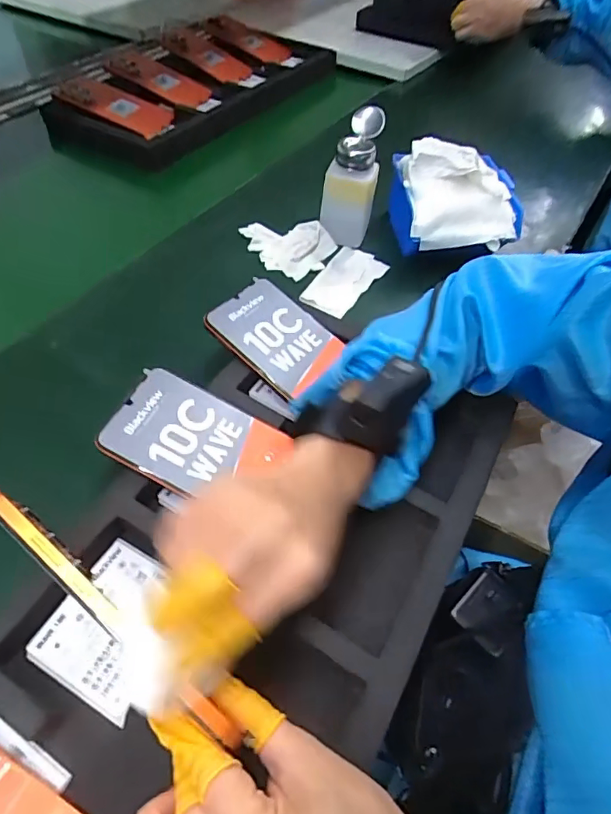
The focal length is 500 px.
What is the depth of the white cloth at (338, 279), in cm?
53.5
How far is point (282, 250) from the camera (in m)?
0.535
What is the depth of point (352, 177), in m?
0.506
